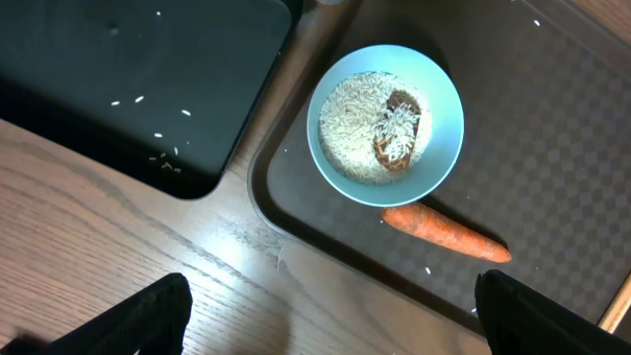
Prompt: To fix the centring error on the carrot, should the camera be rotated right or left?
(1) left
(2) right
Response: 2

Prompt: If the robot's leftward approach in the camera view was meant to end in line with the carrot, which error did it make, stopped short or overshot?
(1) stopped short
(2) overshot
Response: 2

